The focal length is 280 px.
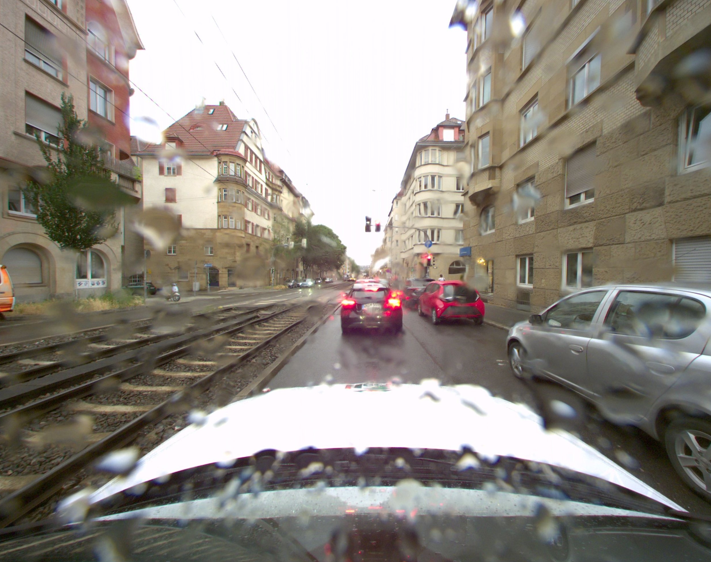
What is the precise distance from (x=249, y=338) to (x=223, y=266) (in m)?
30.5

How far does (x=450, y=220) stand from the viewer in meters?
33.8

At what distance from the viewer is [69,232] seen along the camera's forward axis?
1219 centimetres

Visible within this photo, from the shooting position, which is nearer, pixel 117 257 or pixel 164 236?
pixel 117 257

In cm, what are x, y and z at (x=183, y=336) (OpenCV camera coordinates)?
(-441, 140, 730)

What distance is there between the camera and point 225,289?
35.3m

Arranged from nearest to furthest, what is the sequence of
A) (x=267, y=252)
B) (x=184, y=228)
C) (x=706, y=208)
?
(x=706, y=208) → (x=184, y=228) → (x=267, y=252)

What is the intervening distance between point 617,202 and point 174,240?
4069 centimetres

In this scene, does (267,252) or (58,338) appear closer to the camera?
(58,338)

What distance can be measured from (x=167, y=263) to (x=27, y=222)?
75.1 ft

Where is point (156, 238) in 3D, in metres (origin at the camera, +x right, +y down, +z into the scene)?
(-24.58, -5.14, 35.23)

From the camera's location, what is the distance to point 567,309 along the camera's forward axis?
10.8ft

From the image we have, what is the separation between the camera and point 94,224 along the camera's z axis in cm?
1294

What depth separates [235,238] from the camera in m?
34.8

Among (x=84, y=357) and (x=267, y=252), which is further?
(x=267, y=252)

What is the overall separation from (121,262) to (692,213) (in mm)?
26233

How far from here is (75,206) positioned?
11829 millimetres

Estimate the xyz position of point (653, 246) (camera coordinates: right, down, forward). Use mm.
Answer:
(7020, -795, 6312)

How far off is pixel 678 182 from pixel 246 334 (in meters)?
11.2

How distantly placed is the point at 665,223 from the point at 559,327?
559 cm

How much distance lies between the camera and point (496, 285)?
560 inches

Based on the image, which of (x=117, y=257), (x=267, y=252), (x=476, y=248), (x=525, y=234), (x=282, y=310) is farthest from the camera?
(x=267, y=252)

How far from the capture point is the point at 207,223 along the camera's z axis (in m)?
35.0
